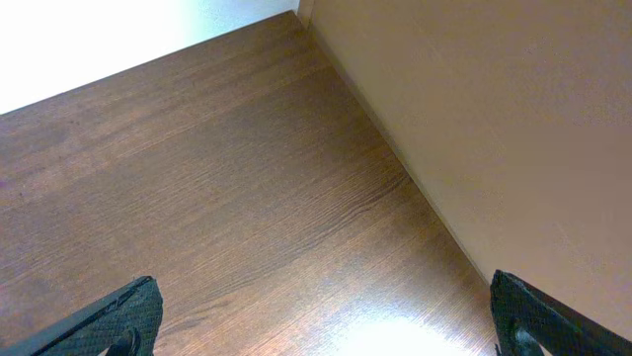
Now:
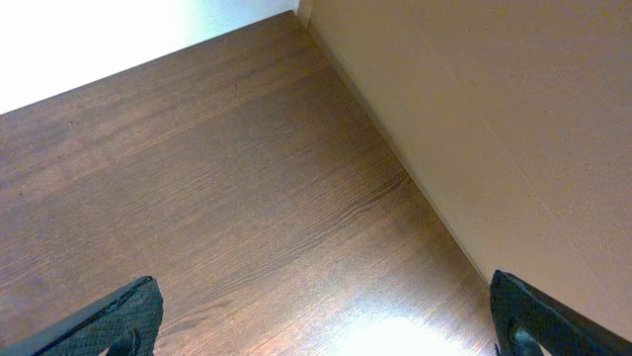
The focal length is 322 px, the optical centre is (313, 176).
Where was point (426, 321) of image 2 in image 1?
[426, 321]
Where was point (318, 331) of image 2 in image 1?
[318, 331]
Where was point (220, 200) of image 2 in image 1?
[220, 200]
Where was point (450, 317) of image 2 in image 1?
[451, 317]
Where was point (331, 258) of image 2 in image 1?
[331, 258]
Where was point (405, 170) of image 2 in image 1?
[405, 170]
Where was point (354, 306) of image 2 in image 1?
[354, 305]
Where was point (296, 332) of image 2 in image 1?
[296, 332]
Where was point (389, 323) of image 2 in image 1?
[389, 323]
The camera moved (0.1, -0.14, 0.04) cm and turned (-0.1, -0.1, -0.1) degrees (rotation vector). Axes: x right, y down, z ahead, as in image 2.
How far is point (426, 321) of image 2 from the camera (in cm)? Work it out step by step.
In image 1: (426, 321)
Lens distortion: small
Corrected for the turn = (426, 321) rotated by (0.1, 0.1, 0.1) degrees = (426, 321)
Parallax in x = 426 - 426 = 0 px, too small to triangulate
Depth ≈ 52.4 cm
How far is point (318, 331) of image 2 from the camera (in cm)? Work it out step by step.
In image 1: (318, 331)
Lens distortion: small
Corrected for the turn = (318, 331) rotated by (0.1, 0.1, 0.1) degrees = (318, 330)
Parallax in y = 330 - 331 = -1 px, too small to triangulate
Depth ≈ 48.4 cm
